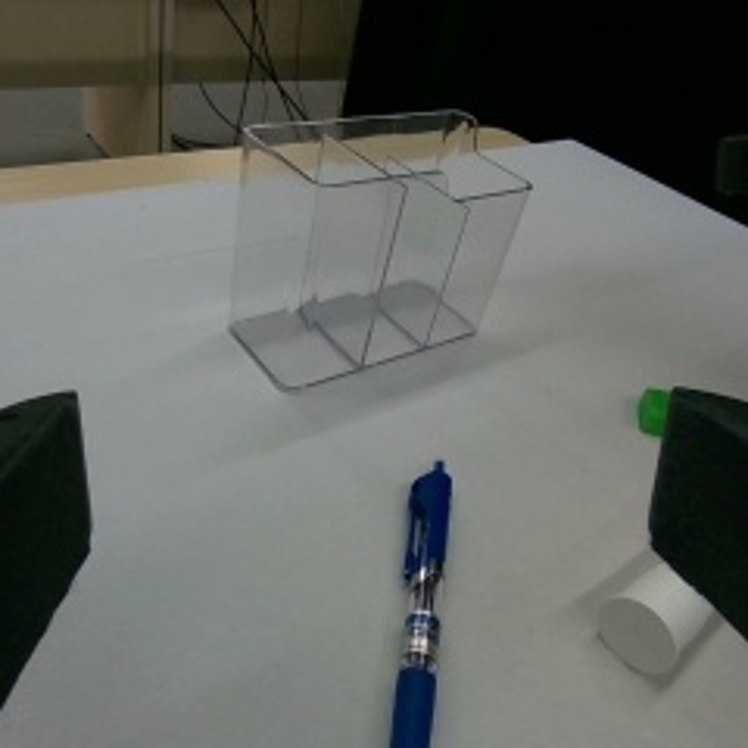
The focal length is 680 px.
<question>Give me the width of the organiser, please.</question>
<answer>Around 13.1 cm.</answer>
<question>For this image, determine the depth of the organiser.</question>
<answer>Around 26.3 cm.</answer>
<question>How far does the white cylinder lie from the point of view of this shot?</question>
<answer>Around 21.1 cm.</answer>
